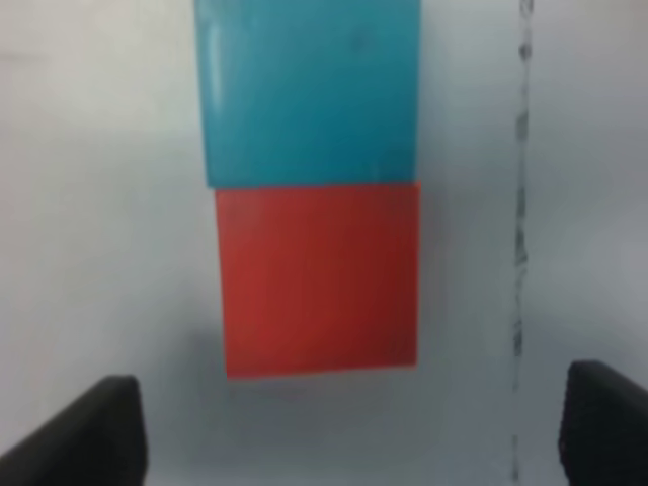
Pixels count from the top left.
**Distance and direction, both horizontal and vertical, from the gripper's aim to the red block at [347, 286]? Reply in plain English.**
Move the gripper 0.002 m right and 0.017 m up.

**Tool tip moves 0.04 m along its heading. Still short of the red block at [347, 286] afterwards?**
No

